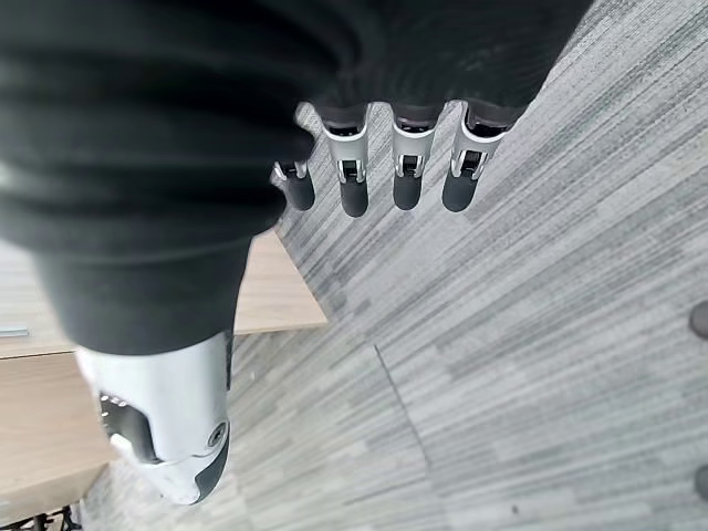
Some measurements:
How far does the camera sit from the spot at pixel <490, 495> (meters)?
Roughly 0.671 m from the viewpoint.

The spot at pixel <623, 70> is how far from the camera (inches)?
Roughly 19.7 in.

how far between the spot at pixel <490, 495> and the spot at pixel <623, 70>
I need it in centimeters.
Estimated: 74.8 cm.

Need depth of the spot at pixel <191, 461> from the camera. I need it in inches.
Somewhere near 2.7 in.

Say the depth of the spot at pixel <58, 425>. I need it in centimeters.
The spot at pixel <58, 425> sits about 119.9 cm away.

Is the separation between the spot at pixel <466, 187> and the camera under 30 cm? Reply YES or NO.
YES.

